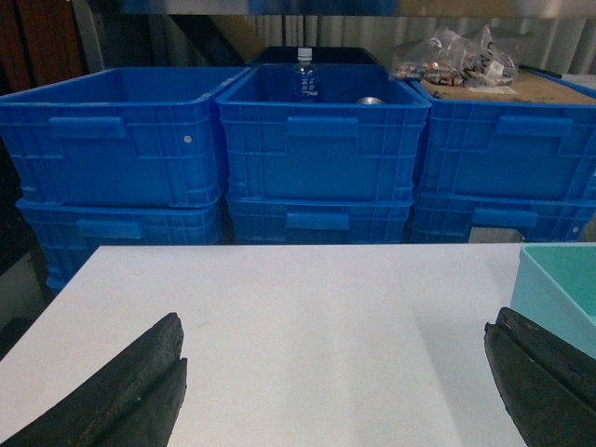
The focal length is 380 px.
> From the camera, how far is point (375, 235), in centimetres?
Approximately 65.2 centimetres.
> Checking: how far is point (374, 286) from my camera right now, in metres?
Approximately 0.514 metres.
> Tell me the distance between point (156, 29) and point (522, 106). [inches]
Approximately 40.5 inches.
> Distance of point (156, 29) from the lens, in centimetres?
Approximately 110.9 centimetres.
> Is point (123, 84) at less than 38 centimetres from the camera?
No.
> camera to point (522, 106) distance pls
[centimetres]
Approximately 56.7 centimetres.
